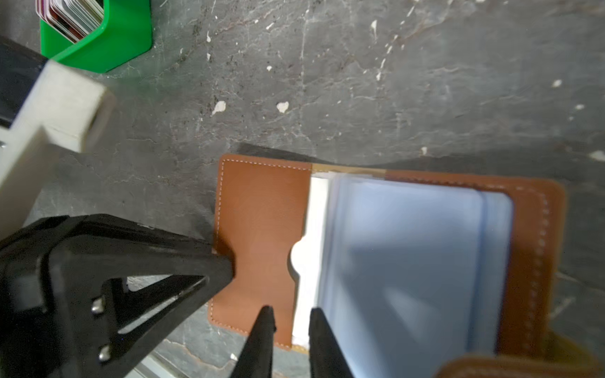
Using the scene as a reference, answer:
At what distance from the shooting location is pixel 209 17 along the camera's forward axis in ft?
0.562

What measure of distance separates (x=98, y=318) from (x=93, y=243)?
0.099ft

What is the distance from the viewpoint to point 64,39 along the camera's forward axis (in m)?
0.187

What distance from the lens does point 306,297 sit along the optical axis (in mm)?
126

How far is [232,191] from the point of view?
14.5 centimetres

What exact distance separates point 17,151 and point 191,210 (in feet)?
0.324

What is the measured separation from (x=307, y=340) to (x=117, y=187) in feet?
0.684

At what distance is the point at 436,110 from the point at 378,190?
0.172 feet

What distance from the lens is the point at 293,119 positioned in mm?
146

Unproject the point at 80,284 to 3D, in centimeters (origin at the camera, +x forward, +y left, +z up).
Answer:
(9.2, 9.0, -3.6)

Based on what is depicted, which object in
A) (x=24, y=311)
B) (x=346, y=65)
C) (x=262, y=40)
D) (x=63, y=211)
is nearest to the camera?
(x=24, y=311)

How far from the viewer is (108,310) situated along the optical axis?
105mm

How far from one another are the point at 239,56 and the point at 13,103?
0.116m

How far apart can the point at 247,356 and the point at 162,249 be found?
8.0 cm

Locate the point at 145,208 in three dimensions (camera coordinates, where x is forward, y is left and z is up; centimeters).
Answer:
(19.7, 13.5, -1.5)

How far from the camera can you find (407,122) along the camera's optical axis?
0.403 ft

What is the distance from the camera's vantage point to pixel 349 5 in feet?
0.438

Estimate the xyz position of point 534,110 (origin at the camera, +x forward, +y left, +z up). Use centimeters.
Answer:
(10.5, -9.9, 3.2)

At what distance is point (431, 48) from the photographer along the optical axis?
0.119m

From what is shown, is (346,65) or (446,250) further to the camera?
(346,65)

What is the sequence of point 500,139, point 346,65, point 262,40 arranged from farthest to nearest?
point 262,40, point 346,65, point 500,139

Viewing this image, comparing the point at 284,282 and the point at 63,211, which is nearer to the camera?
the point at 284,282

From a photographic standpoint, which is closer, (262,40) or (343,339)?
(343,339)
